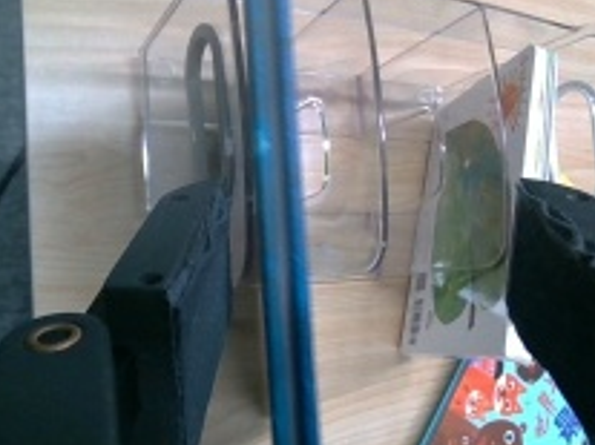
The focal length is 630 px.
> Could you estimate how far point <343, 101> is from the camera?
43.9 centimetres.
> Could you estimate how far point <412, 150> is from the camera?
46.1 centimetres.
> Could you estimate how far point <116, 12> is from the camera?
37.6 centimetres.
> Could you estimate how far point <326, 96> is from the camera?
43.3 centimetres.
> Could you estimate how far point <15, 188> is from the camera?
93.9 centimetres.
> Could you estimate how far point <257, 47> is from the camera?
10.2 centimetres.
